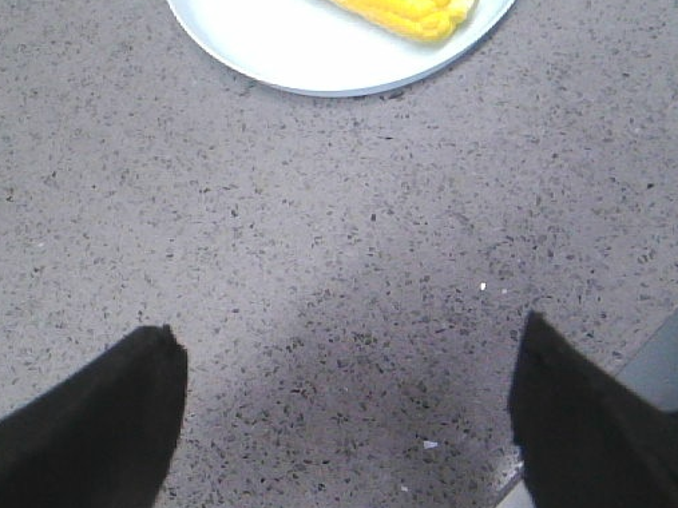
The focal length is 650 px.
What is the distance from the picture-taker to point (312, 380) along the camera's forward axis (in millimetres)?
263

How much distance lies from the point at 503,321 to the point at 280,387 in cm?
9.3

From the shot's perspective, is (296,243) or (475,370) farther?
(296,243)

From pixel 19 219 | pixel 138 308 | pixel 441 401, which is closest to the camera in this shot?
pixel 441 401

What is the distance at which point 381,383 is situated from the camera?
260 millimetres

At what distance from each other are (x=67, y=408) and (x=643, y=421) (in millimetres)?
72

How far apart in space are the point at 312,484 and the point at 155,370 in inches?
6.43

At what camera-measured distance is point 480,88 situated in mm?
295

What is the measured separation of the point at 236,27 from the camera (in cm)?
31.7

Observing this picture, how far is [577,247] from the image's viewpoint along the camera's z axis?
267 millimetres

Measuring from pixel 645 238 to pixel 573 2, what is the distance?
12.0 cm

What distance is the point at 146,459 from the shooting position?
4.00 inches

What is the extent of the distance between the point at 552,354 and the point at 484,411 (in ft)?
0.52

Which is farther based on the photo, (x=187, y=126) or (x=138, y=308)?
(x=187, y=126)

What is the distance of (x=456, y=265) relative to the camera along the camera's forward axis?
27.1cm

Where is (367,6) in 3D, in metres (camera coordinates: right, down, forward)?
(0.012, -0.108, 0.283)

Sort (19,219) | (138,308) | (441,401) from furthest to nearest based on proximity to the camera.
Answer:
(19,219), (138,308), (441,401)

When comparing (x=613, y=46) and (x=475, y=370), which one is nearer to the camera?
(x=475, y=370)

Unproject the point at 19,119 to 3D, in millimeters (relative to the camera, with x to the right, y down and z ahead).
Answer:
(-155, -65, 321)

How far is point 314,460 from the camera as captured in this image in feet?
0.83

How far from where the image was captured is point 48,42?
334 millimetres

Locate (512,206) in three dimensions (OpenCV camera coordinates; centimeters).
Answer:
(7.3, -2.0, 27.6)

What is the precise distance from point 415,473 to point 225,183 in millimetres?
147
